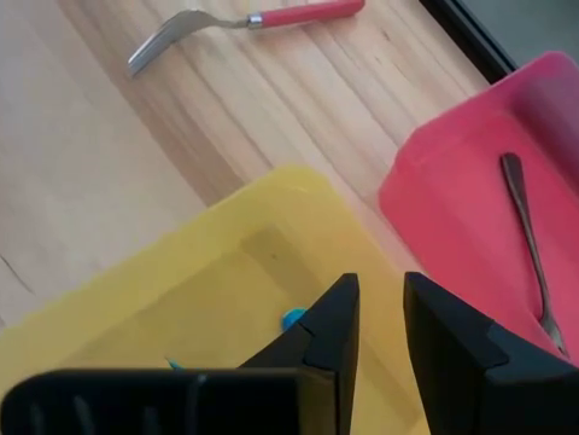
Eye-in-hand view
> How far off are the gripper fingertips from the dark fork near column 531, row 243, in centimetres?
around 23.6cm
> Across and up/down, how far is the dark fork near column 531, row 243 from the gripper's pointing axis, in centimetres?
right 13.2cm / down 6.9cm
